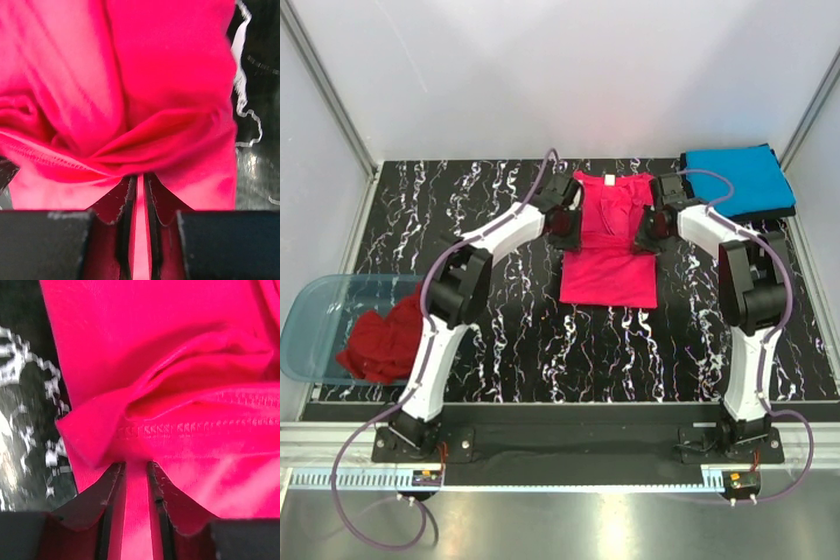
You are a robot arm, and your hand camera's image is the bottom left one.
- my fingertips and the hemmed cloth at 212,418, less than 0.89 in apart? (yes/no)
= no
